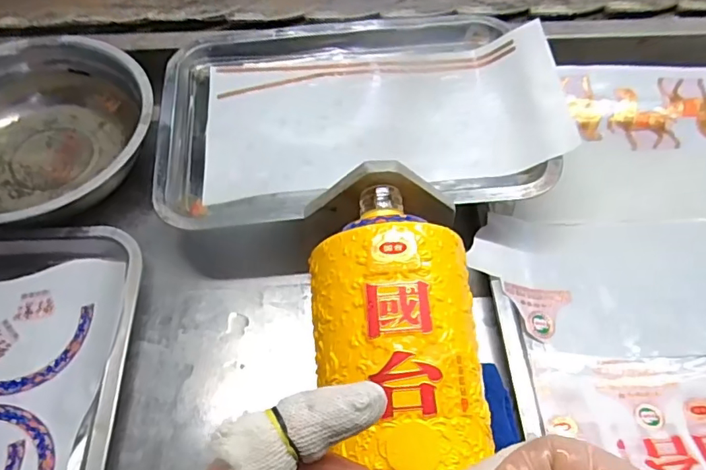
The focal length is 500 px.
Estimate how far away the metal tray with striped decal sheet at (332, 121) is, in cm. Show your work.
Edges: (156, 142), (566, 105)
Real size ≈ 34.7 cm
Size in the image = √((566 − 156)² + (142 − 105)²) = 412 px
Distance from the camera = focal length × real size / size in the image = 500 × 34.7 / 412 = 42.1 cm
